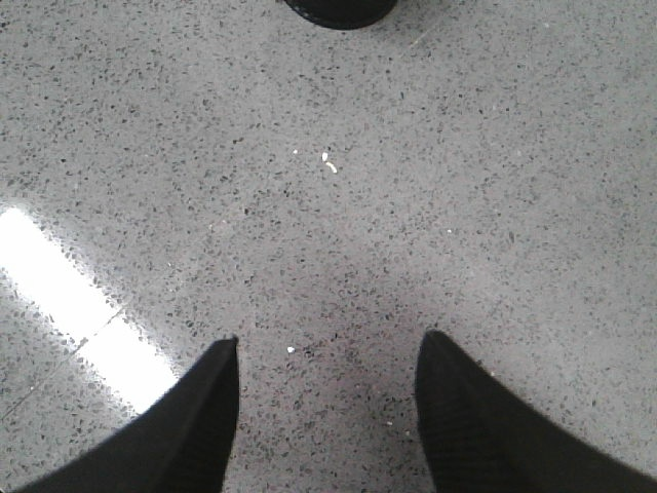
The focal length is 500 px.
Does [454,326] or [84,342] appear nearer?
[84,342]

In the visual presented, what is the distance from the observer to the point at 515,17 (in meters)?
0.334

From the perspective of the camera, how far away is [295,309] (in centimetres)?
27.0

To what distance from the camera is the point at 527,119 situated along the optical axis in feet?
1.039

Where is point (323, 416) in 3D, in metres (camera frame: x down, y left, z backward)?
(0.093, 0.004, -0.259)

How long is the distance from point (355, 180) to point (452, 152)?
6.3 centimetres

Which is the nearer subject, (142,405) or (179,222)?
(142,405)

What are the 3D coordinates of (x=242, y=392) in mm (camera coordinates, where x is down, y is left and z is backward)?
(80, 46, -257)

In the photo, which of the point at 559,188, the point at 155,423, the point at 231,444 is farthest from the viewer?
the point at 559,188

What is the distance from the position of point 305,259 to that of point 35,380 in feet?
0.472

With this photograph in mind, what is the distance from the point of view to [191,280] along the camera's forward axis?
265 millimetres

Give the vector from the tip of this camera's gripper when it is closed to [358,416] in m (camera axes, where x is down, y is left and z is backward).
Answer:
(0.062, -0.013, -0.145)

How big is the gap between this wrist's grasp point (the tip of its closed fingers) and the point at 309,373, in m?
0.152

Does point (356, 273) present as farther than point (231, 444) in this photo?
Yes

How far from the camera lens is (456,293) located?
0.284m

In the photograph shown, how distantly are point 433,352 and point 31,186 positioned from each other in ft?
0.809

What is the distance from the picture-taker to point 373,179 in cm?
29.3

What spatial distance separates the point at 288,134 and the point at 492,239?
134 millimetres

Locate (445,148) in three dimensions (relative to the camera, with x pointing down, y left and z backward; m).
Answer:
(-0.053, -0.068, -0.304)

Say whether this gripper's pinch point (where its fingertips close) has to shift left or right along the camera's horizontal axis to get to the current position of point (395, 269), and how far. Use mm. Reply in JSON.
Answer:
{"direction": "right", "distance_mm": 35}

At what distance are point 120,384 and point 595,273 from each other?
0.882ft

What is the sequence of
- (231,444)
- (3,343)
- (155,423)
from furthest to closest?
(3,343)
(231,444)
(155,423)

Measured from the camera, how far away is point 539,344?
28.4 cm

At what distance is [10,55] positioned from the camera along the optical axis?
27.9 centimetres

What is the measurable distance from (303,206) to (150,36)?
0.134 meters

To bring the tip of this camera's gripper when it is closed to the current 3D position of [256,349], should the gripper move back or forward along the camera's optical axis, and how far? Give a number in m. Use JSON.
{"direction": "forward", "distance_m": 0.145}

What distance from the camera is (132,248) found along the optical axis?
26.5cm
